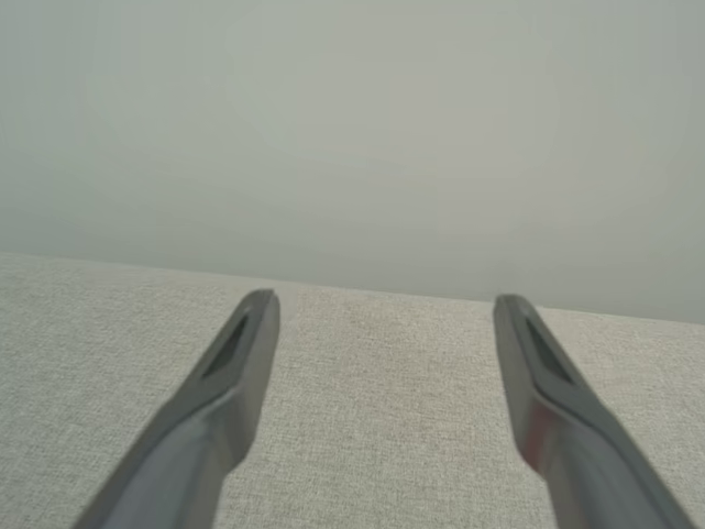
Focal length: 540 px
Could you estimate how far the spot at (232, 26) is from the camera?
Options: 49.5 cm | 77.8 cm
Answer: 49.5 cm
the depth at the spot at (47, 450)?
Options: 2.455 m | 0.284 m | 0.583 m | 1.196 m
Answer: 0.284 m
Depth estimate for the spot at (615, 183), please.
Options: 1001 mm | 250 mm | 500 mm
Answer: 500 mm
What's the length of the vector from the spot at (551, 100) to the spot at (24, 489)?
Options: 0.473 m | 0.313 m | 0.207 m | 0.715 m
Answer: 0.473 m
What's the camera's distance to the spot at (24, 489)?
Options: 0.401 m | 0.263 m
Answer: 0.263 m
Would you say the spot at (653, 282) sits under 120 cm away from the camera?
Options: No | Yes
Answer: Yes
